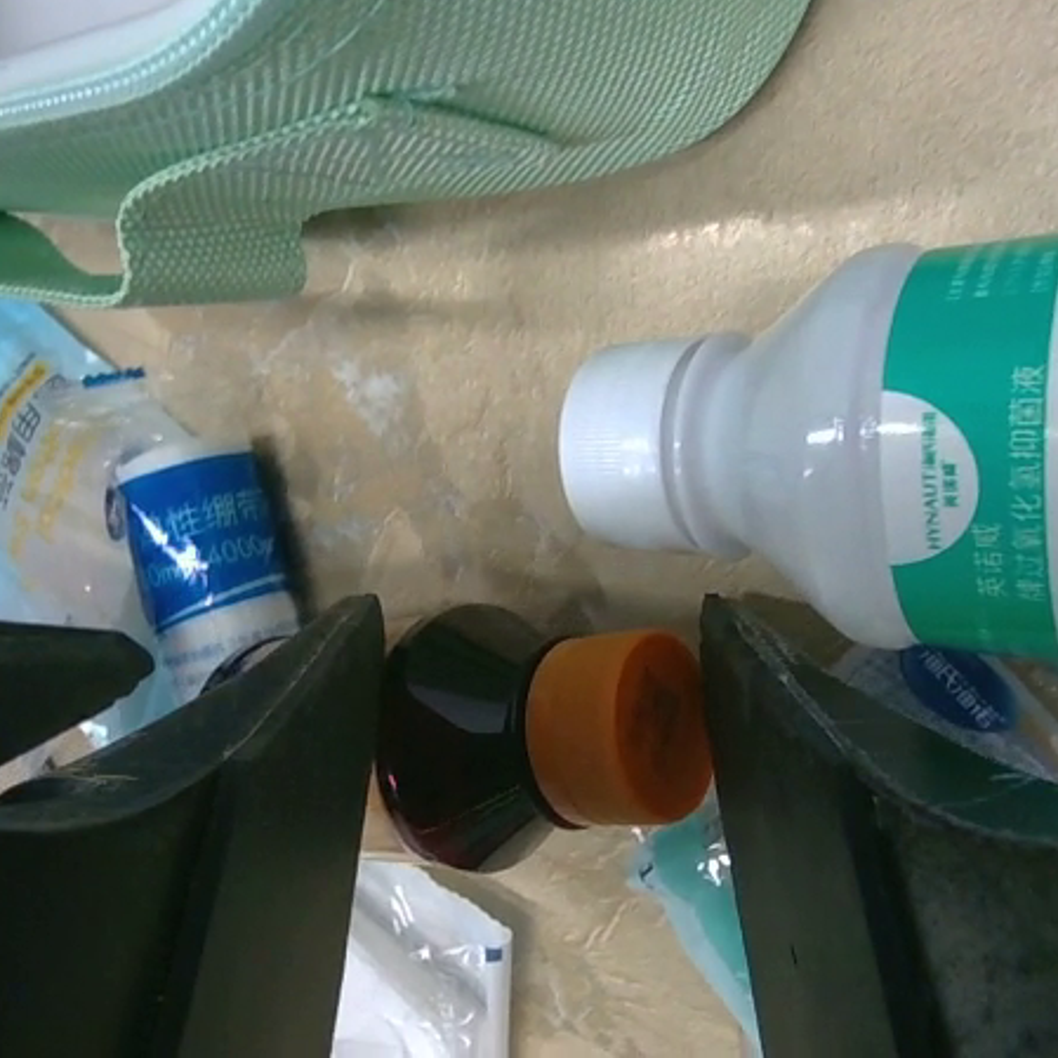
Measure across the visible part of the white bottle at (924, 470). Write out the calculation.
Real span ~ 4.0 cm
Endpoints: (924, 253), (924, 642)
Span in pixels = 642 - 253 = 389 px
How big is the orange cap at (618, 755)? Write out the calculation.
Real span ~ 2.5 cm
Endpoints: (604, 637), (627, 824)
Span in pixels = sqrt((627 - 604)**2 + (824 - 637)**2) = 188 px
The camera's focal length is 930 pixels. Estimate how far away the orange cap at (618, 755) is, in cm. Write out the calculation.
Distance = focal length * real span / span in pixels = 930 * 2.5 / 188 = 12.4 cm
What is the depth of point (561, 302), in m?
0.161
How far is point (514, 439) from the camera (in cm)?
17.3
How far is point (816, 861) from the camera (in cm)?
8.9
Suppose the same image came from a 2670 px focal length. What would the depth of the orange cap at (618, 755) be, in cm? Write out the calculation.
Distance = focal length * real span / span in pixels = 2670 * 2.5 / 188 = 35.5 cm
